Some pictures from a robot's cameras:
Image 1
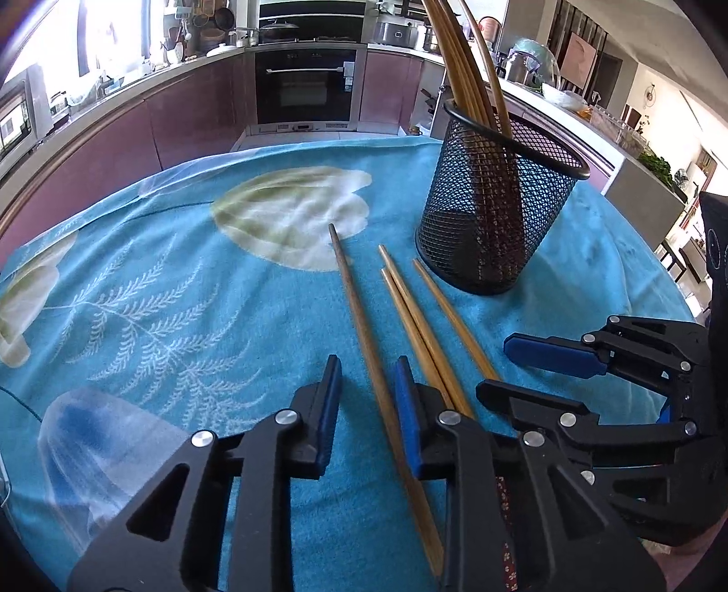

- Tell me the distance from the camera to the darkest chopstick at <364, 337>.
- 14.0cm
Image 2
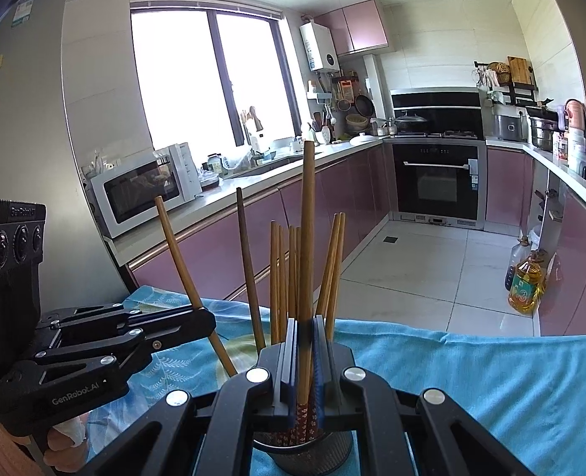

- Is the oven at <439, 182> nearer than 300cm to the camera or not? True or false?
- true
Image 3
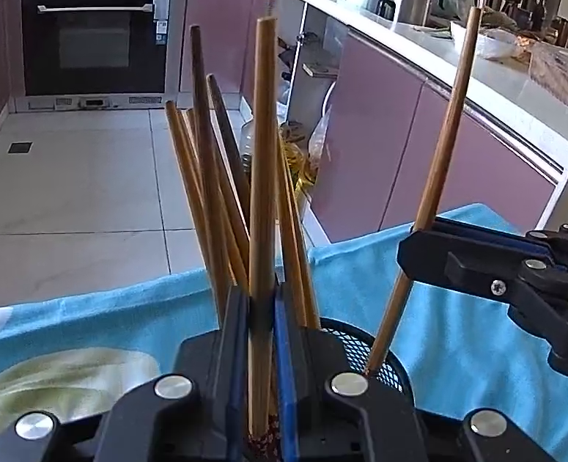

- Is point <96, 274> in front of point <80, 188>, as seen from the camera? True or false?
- true
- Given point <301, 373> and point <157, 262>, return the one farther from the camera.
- point <157, 262>
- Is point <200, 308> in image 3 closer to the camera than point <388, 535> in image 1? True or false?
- false
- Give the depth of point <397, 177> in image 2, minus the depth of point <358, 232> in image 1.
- 195.5cm
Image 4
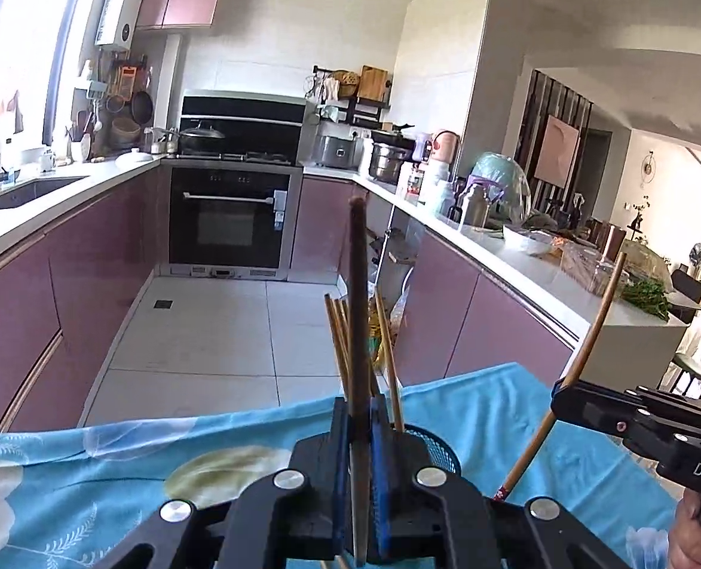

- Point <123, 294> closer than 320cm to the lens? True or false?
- true
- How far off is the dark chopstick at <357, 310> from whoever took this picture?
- 11.0cm
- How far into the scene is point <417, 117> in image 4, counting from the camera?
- 219.7cm
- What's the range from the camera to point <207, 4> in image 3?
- 200.6cm
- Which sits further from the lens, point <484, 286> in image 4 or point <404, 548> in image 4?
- point <484, 286> in image 4
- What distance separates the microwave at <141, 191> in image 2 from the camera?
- 84.8cm
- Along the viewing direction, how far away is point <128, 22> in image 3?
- 195.3cm
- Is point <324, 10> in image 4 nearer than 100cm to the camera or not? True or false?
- false
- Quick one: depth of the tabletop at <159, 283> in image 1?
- 14.4cm
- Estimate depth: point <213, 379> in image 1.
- 11.7cm
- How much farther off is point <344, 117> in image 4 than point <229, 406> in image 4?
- 127.1cm
